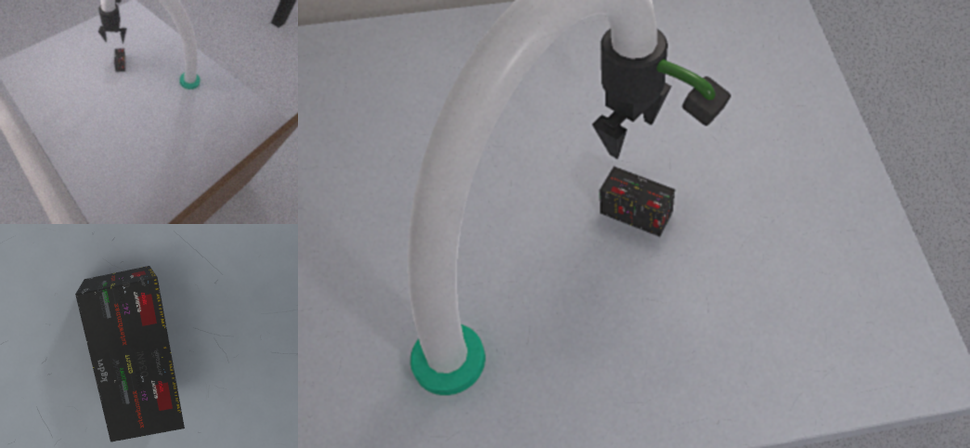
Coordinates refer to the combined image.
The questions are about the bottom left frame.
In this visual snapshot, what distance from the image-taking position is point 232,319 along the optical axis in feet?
0.920

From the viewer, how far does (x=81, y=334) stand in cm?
27.5

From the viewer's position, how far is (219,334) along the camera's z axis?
28.3 cm

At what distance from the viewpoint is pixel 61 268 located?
0.261m

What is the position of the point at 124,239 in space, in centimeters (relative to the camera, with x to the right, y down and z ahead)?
(-1.7, -6.5, 25.9)

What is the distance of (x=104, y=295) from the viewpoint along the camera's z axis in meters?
0.210

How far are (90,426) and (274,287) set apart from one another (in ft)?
0.549

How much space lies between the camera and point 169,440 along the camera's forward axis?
11.98 inches

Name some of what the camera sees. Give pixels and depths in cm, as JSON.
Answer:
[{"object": "box", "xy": [130, 353], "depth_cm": 22.0}]

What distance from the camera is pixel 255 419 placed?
0.304 m

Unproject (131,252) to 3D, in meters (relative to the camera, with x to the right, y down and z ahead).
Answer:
(-0.012, -0.056, 0.262)

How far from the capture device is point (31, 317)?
0.269 metres
